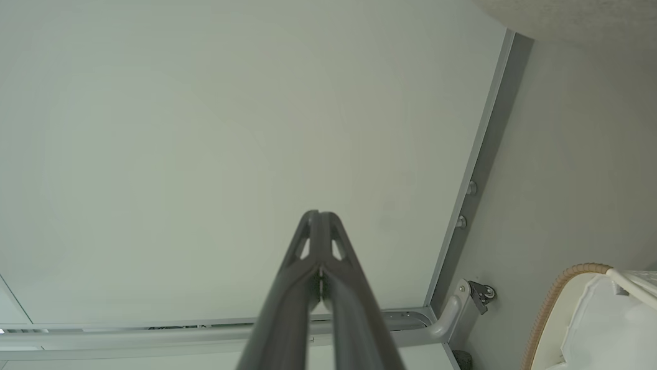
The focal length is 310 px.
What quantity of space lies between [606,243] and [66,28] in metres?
0.951

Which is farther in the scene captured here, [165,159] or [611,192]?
[165,159]

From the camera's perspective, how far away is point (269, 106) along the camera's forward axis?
60.2 centimetres

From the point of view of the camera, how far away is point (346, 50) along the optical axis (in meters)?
0.576

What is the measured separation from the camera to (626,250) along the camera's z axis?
0.452 m

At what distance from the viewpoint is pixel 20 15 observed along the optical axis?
459 mm

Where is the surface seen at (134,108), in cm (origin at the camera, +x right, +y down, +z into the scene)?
(-36.9, -14.6, 55.8)

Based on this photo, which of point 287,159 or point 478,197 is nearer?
point 287,159

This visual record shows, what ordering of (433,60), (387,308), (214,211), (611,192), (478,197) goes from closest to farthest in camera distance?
(611,192), (433,60), (214,211), (478,197), (387,308)

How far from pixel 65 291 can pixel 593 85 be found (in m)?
1.230

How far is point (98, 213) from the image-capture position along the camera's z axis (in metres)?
0.645

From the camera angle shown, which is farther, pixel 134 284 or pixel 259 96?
pixel 134 284

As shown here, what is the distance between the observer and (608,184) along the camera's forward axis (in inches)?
18.98

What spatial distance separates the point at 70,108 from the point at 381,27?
1.962 ft

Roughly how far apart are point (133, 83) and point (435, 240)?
2.570 ft

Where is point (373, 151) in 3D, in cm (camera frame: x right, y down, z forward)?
(9.9, -7.4, 67.9)

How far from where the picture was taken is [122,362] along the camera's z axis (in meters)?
0.697

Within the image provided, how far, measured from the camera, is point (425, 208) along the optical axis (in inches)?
30.34

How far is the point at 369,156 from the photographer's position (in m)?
0.683

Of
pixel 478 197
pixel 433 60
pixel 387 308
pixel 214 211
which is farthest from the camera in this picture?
pixel 387 308

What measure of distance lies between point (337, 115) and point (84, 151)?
1.691ft

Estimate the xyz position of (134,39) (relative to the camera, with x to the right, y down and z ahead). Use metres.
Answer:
(-0.337, -0.254, 0.509)

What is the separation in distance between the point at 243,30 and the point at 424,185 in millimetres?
509
